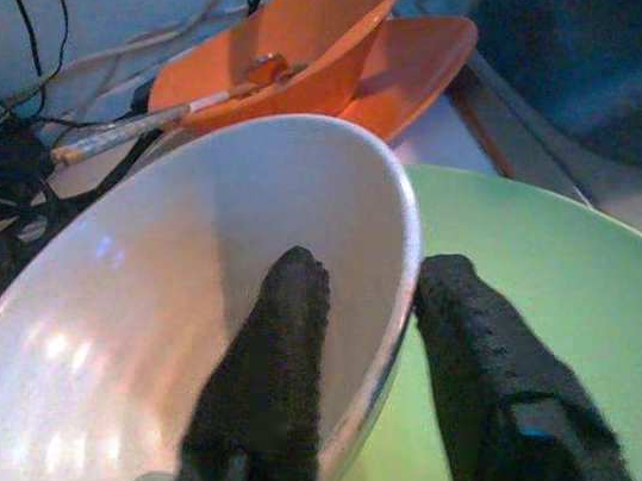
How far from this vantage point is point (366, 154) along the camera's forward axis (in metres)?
0.132

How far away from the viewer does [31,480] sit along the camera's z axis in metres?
0.145

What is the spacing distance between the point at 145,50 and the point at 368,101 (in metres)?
0.304

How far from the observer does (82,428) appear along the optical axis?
16.3 cm

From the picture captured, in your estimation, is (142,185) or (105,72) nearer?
(142,185)

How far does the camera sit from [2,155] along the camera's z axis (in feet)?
1.567

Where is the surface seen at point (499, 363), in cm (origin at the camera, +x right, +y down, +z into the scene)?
(2.3, 1.6, 6.3)

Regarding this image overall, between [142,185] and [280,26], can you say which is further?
[280,26]

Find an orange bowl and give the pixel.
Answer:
(303,49)

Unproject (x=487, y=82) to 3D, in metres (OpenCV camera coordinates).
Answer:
(0.094, -0.089, 0.271)

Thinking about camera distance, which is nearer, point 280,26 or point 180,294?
point 180,294

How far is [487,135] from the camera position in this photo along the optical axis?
0.238 metres

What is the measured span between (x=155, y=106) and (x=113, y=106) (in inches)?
8.79

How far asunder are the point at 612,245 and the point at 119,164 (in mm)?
379

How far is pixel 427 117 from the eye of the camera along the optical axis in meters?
0.271

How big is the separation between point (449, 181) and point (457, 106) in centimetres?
8.3

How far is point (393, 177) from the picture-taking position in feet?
0.385

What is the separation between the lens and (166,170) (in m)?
0.182

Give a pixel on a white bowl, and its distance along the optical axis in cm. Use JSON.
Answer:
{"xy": [160, 288], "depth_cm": 18.8}
